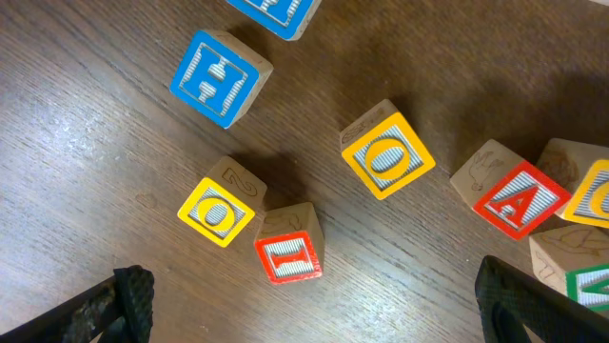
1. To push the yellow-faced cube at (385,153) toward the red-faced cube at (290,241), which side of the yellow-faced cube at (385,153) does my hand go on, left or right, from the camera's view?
right
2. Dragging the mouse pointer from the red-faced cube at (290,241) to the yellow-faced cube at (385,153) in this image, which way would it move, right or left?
right
